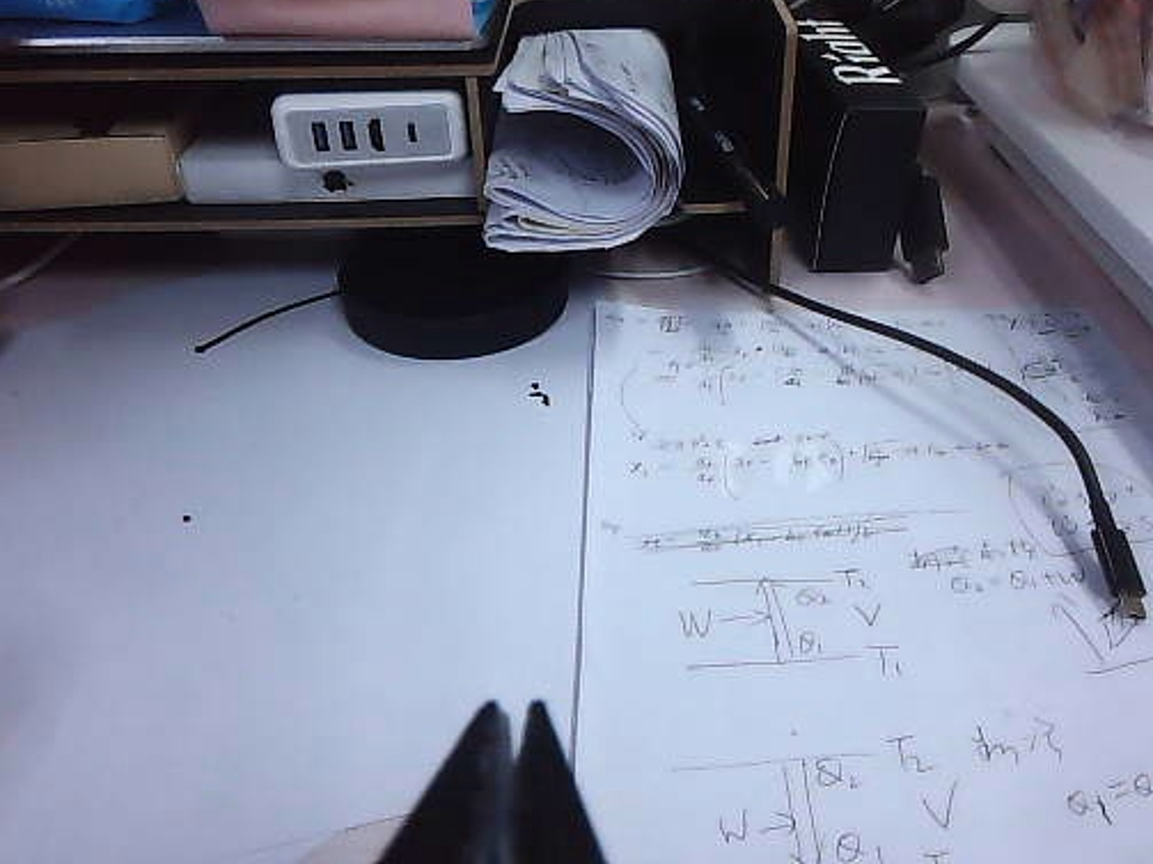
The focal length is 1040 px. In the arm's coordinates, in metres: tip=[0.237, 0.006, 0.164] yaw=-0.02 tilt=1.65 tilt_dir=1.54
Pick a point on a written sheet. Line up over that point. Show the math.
Written sheet: pixel (904, 567)
Spot straight below the gripper: below the image
Error right in the image ~ 0.090 m
Error up in the image ~ 0.185 m
Image right, in the arm's axes = (cos(yaw), sin(yaw)) = (cos(-0.02), sin(-0.02)) = (1.000, -0.020)
Image up, in the arm's axes = (-sin(yaw), cos(yaw)) = (0.020, 1.000)
Move = error right * image right + error up * image up = 0.090 * (1.000, -0.020) + 0.185 * (0.020, 1.000) = (0.094, 0.183) m
Goal = tip + move = (0.237, 0.006) + (0.094, 0.183) = (0.331, 0.189) m
Length of the move = sqrt(0.094**2 + 0.183**2) = 0.206 m
Lined up already (within 0.02 m)? 0.206 >= 0.02, so no
